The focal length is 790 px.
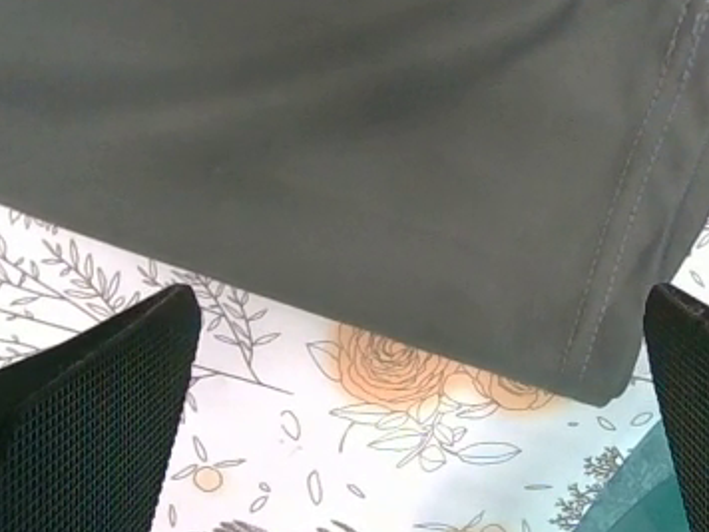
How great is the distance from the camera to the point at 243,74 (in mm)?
220

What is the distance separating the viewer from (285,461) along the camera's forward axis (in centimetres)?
26.3

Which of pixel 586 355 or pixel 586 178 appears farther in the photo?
pixel 586 355

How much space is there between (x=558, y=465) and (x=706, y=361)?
6.27 inches

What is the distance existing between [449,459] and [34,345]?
13.5cm

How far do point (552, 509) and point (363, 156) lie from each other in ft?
0.45

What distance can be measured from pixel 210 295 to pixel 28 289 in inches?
2.11

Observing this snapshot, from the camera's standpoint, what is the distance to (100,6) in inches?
8.46

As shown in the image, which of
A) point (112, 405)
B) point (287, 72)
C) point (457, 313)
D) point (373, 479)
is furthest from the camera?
point (373, 479)

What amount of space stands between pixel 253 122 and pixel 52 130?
5.7 cm

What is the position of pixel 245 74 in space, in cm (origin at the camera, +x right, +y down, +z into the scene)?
(-3.0, -5.4, 22.0)

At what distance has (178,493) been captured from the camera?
0.27m

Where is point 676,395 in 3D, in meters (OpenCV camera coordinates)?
(0.054, 0.022, 0.128)

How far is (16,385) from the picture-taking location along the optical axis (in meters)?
0.10

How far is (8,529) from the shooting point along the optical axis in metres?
0.09

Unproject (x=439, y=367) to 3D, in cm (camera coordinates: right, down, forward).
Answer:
(2.7, 3.2, 25.1)

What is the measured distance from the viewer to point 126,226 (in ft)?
0.78

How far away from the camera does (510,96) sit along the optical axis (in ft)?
0.72

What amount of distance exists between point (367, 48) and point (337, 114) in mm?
21

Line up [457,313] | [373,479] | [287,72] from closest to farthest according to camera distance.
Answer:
[287,72]
[457,313]
[373,479]

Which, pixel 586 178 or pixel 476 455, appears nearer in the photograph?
pixel 586 178

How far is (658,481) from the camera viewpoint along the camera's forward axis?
19.5cm

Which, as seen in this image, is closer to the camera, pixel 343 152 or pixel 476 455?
pixel 343 152
